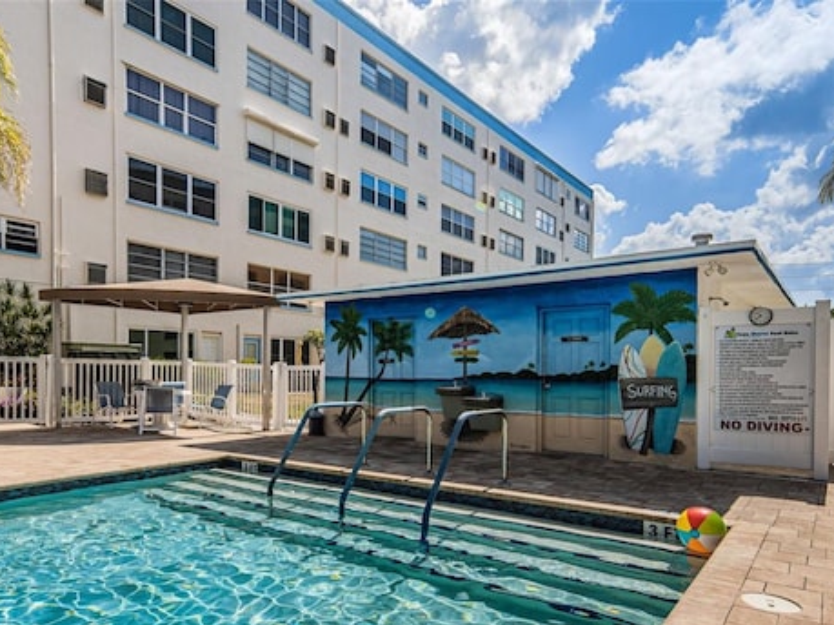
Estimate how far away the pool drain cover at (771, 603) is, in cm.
320.5
